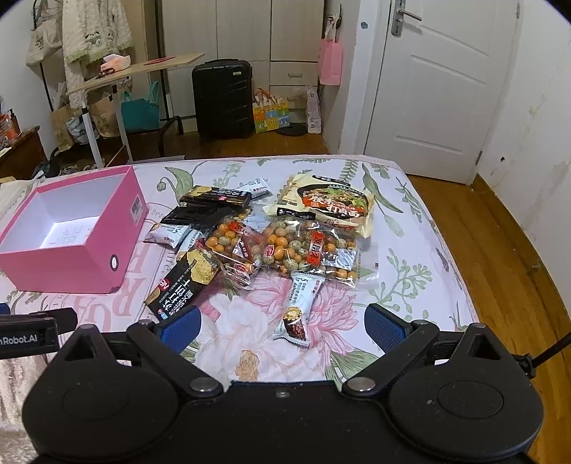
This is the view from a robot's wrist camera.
Q: Tell me which of the spot at 209,85 and the spot at 59,318 sits nearer to the lens.
A: spot at 59,318
Q: Tell me which of the spot at 482,255 and the spot at 334,93 sits nearer to the lens.
A: spot at 482,255
Q: Tell me which of the spot at 453,231 and the spot at 444,188 sits nearer to the lens.
A: spot at 453,231
Q: what depth is the spot at 288,28 at
Report lengths in metres. Number only.
A: 1.3
